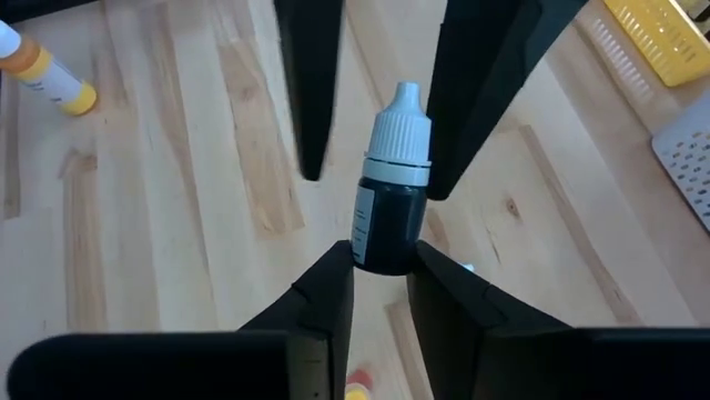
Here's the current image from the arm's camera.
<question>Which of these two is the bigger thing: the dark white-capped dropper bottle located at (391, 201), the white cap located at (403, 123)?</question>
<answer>dark white-capped dropper bottle</answer>
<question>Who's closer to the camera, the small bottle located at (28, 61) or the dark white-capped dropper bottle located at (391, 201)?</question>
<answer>dark white-capped dropper bottle</answer>
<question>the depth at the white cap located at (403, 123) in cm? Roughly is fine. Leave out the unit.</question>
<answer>9</answer>
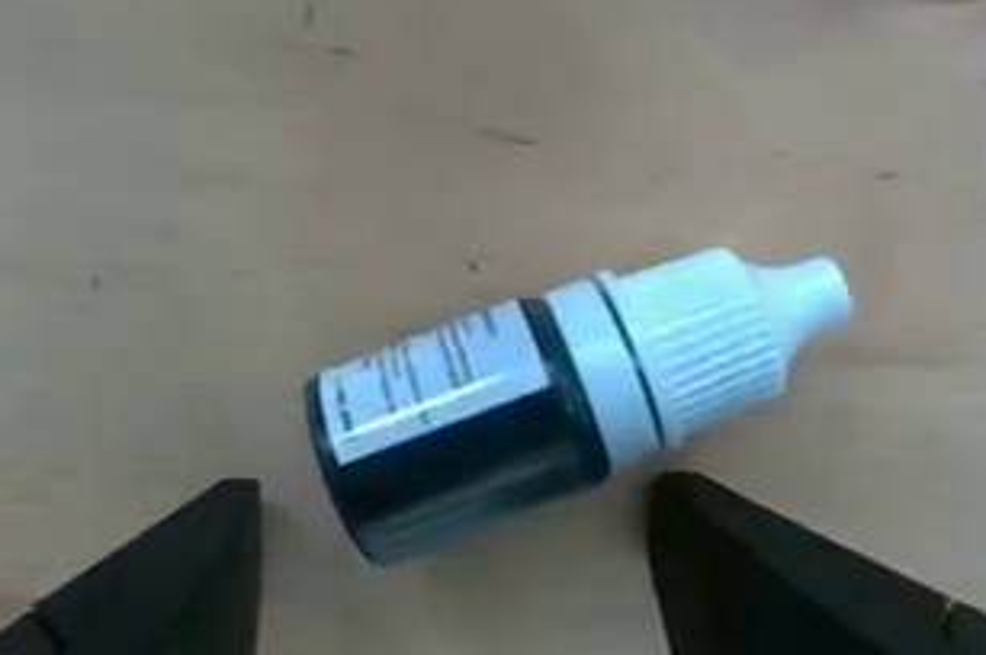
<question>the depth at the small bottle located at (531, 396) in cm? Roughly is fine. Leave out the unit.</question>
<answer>9</answer>
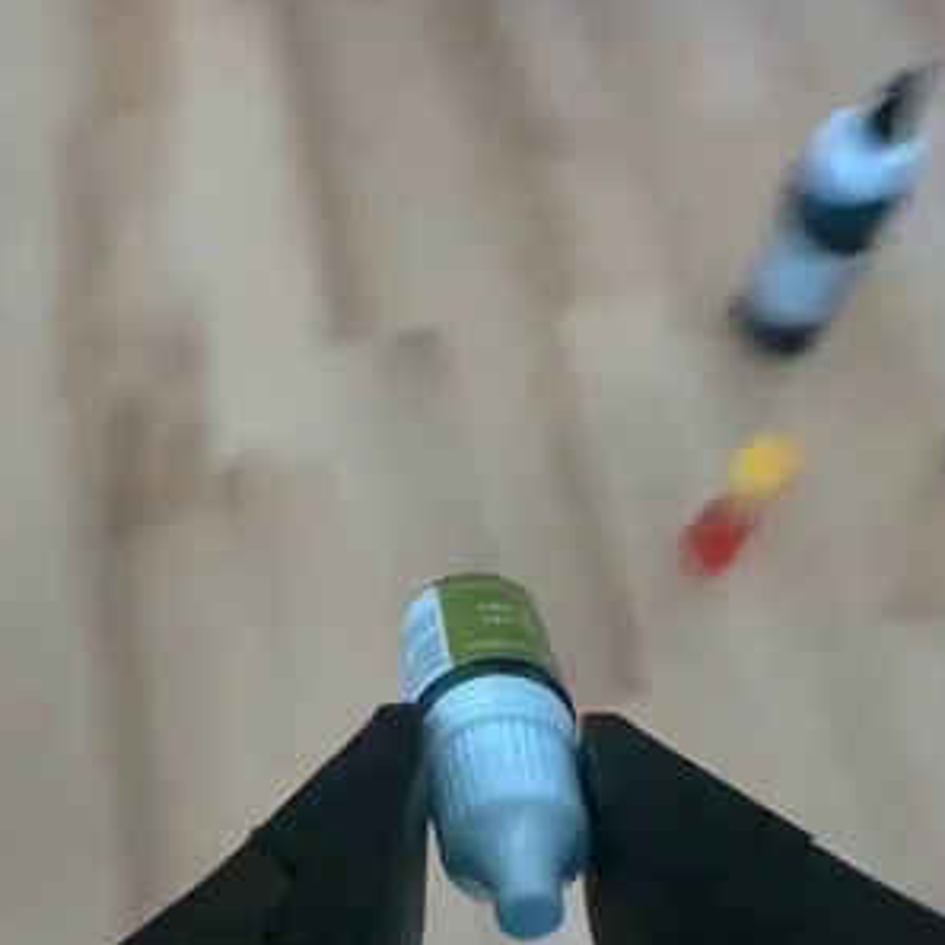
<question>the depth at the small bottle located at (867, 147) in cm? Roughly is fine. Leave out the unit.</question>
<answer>31</answer>
